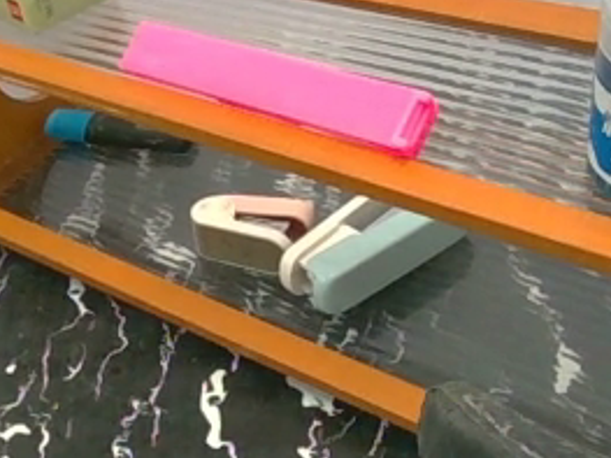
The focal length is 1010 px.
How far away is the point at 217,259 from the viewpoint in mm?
580

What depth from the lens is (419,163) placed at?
397 millimetres

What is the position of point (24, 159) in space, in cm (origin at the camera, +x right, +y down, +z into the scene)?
(-19.7, -4.9, 68.9)

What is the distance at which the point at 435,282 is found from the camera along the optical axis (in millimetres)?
566

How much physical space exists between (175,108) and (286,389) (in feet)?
0.54

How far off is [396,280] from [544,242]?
8.48 inches

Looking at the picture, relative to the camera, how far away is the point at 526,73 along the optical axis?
45.0cm

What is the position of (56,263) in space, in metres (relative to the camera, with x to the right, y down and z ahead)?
(-0.150, 0.021, 0.593)

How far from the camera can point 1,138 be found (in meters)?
0.67

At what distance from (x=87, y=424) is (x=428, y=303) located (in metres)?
0.19

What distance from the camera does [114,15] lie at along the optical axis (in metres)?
0.53

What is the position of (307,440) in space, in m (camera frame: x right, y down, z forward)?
(0.000, 0.104, 0.496)

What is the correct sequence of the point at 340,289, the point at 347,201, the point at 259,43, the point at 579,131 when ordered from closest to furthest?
the point at 579,131 < the point at 259,43 < the point at 340,289 < the point at 347,201

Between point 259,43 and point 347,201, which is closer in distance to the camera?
point 259,43

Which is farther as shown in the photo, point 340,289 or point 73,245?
point 73,245

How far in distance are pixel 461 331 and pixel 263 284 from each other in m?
0.12

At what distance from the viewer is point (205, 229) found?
0.57 metres

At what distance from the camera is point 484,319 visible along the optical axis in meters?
0.54

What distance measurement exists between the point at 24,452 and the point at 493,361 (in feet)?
0.80

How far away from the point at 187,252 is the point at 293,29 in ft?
0.57

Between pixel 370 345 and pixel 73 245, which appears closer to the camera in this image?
pixel 370 345

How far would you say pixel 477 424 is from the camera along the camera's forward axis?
0.12 meters

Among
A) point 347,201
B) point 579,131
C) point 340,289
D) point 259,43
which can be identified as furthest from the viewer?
point 347,201
